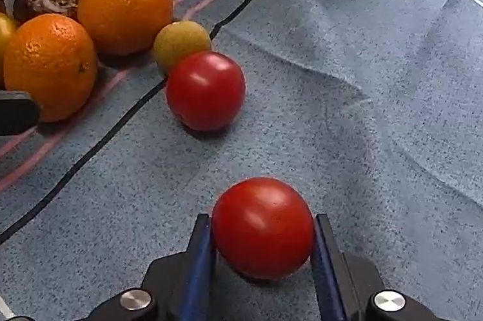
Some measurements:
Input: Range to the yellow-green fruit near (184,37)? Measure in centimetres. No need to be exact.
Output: 16 centimetres.
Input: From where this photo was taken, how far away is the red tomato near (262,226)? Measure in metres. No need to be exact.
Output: 0.11 metres.
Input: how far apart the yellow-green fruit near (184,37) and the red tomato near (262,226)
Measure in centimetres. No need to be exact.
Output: 9 centimetres.
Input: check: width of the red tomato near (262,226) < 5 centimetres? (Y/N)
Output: Y.
